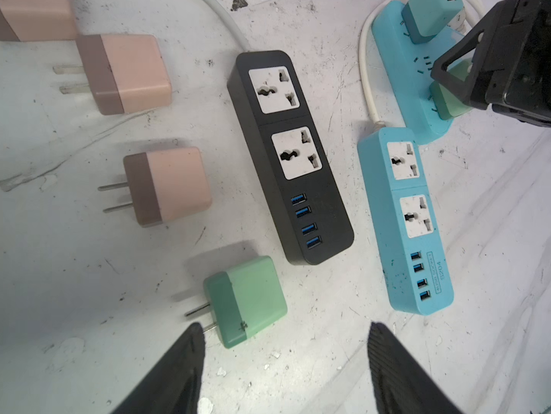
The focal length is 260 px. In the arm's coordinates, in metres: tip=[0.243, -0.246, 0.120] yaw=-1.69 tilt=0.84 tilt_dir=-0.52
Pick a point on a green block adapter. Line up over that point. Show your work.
Green block adapter: pixel (244, 294)
Spot straight below the gripper: (238, 312)
Offset right in the picture ≈ 0.003 m
Offset up in the picture ≈ 0.010 m
Picture right, in the arm's axes = (cos(yaw), sin(yaw)) = (cos(-1.69), sin(-1.69)) = (-0.119, -0.993)
Picture up, in the arm's axes = (-sin(yaw), cos(yaw)) = (0.993, -0.119)
Move = offset right * picture right + offset up * picture up = 0.003 * (-0.119, -0.993) + 0.010 * (0.993, -0.119) = (0.010, -0.004) m
Goal = tip + move = (0.243, -0.246) + (0.010, -0.004) = (0.253, -0.250) m
Length of the move = sqrt(0.010^2 + (-0.004)^2) = 0.011 m
Lined up already (within 0.02 m)? 0.011 < 0.02, so yes
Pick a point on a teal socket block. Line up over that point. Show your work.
Teal socket block: pixel (433, 5)
Spot straight below the gripper: (238, 312)
Offset right in the picture ≈ 0.162 m
Offset up in the picture ≈ 0.252 m
Picture right, in the arm's axes = (cos(yaw), sin(yaw)) = (cos(-1.69), sin(-1.69)) = (-0.119, -0.993)
Picture up, in the arm's axes = (-sin(yaw), cos(yaw)) = (0.993, -0.119)
Move = offset right * picture right + offset up * picture up = 0.162 * (-0.119, -0.993) + 0.252 * (0.993, -0.119) = (0.231, -0.191) m
Goal = tip + move = (0.243, -0.246) + (0.231, -0.191) = (0.474, -0.437) m
Length of the move = sqrt(0.231^2 + (-0.191)^2) = 0.300 m
Lined up already (within 0.02 m)? 0.300 >= 0.02, so no
